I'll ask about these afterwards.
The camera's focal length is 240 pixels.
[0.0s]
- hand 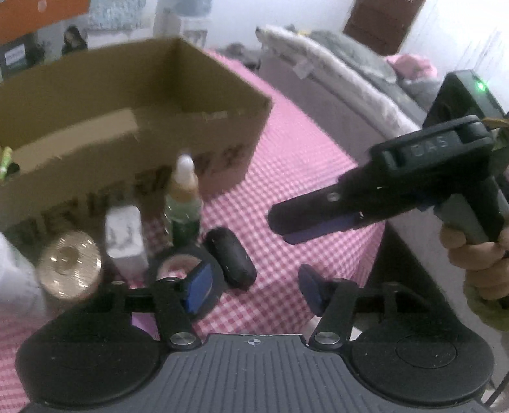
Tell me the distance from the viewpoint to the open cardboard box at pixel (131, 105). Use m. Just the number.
0.308
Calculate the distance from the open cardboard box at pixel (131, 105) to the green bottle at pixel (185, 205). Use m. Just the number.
0.245
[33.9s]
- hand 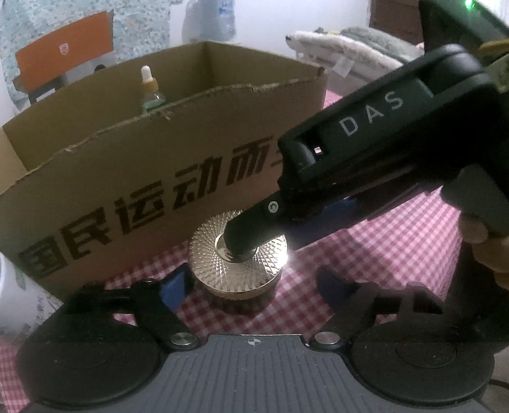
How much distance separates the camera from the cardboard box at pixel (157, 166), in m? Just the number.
0.125
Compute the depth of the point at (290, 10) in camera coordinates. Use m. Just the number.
1.600
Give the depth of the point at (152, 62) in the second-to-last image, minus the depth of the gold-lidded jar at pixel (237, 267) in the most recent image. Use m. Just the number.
0.151
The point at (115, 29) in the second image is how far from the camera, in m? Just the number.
1.063
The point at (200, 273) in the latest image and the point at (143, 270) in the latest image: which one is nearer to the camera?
point at (200, 273) in the latest image
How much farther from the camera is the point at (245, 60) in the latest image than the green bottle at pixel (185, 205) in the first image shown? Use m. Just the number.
0.051
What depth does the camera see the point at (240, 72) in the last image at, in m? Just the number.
0.238
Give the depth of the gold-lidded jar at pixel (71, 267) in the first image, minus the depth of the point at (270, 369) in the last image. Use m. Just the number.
0.084
